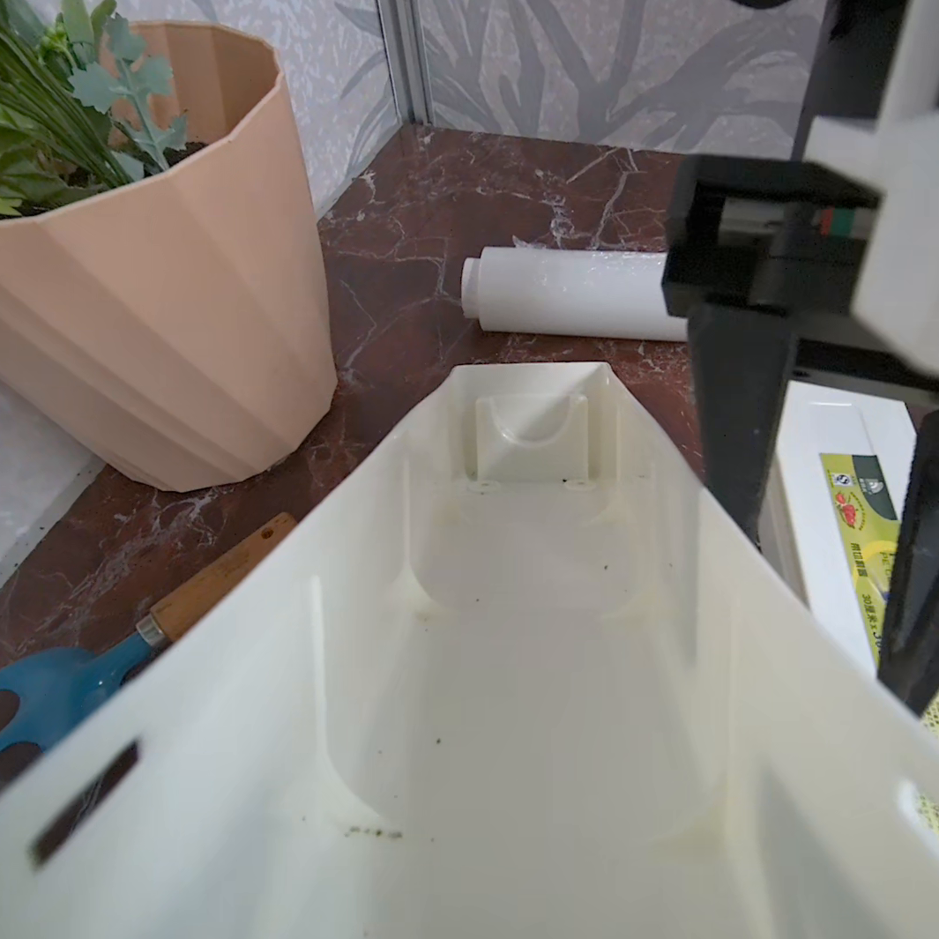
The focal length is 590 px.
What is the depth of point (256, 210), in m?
0.27
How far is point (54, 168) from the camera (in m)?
0.28
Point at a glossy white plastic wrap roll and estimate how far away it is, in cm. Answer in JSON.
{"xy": [555, 293], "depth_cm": 40.4}
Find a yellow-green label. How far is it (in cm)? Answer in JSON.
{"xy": [867, 520], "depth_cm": 30.0}
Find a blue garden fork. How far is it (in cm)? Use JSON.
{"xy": [62, 681], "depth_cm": 28.2}
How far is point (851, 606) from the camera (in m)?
0.27
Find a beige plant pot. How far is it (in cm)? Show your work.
Position in the image: (144, 303)
Endpoints: (16, 389), (304, 170)
Size in the image = √((304 - 16)² + (389 - 170)²) = 362 px
True size ≈ 16.9 cm
Distance = focal length × true size / size in the image = 590 × 16.9 / 362 = 27.5 cm
